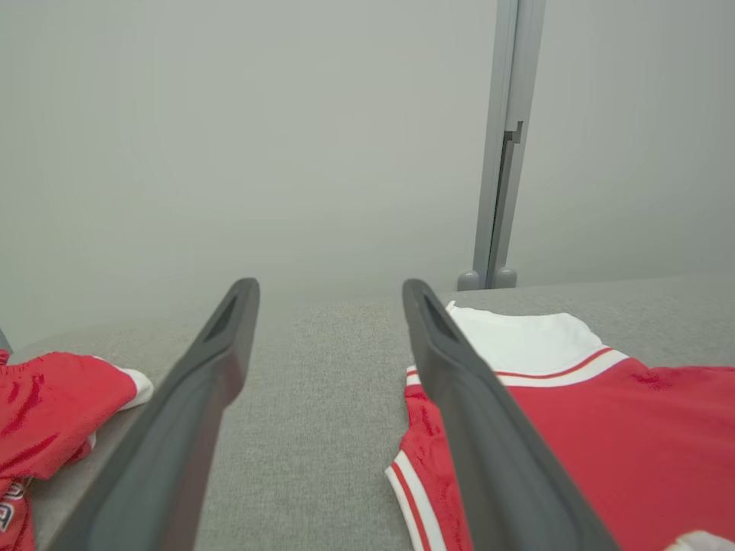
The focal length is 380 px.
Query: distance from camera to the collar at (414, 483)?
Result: About 203 mm
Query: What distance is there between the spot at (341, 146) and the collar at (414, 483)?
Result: About 512 mm
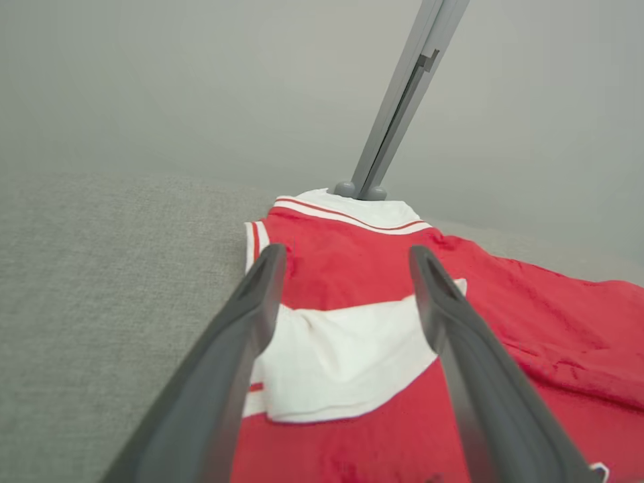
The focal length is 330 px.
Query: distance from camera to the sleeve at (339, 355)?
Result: About 171 mm
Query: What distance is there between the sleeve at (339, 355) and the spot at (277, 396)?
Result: About 36 mm
